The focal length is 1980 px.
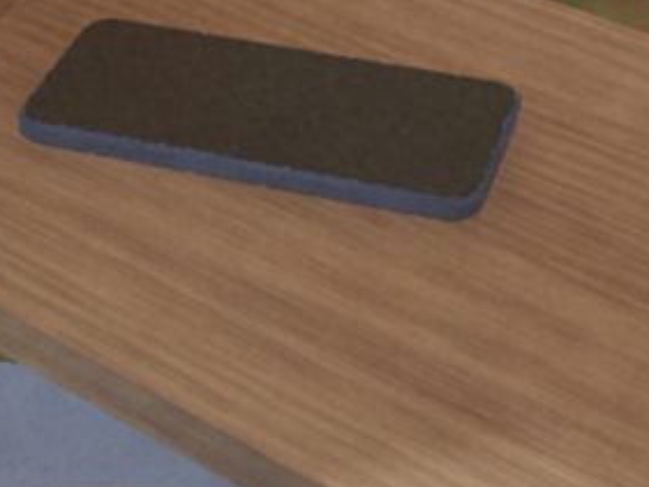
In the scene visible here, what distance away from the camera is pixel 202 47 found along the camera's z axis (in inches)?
24.38

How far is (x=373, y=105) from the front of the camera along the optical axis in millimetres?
594

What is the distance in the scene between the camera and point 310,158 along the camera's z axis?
57.0 centimetres

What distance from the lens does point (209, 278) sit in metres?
0.536

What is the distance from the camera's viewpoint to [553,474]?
18.83 inches

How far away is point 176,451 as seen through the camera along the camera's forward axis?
0.503 m

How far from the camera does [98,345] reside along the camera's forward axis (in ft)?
1.678

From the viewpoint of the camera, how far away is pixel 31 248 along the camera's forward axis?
21.45 inches
